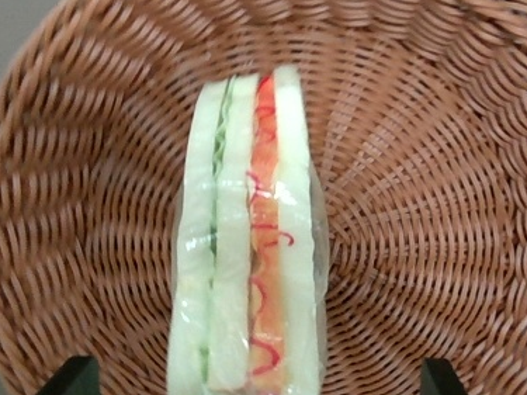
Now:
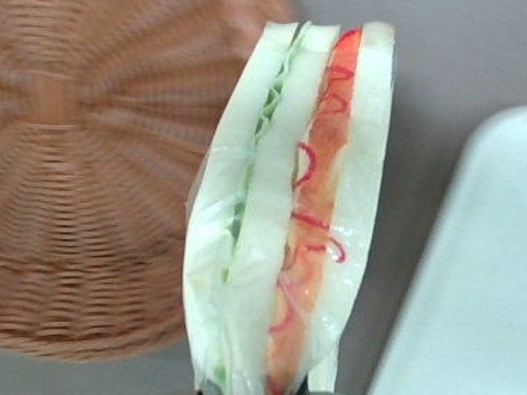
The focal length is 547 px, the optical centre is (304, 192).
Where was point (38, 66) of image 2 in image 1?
hidden
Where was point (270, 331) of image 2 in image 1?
moved
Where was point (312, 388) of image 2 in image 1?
on the gripper
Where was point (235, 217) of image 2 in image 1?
moved
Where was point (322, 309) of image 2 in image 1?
moved
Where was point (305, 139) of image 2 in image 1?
moved
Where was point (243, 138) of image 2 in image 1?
moved
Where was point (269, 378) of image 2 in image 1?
moved
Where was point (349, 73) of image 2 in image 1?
moved
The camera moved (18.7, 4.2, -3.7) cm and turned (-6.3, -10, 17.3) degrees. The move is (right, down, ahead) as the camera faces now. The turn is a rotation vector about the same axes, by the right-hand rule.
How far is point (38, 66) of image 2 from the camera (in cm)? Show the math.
Match in image 1: hidden, so can't triangulate
Depth ≈ 30.7 cm
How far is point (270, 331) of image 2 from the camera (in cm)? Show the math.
Match in image 1: it moved, so can't triangulate
Depth ≈ 13.3 cm
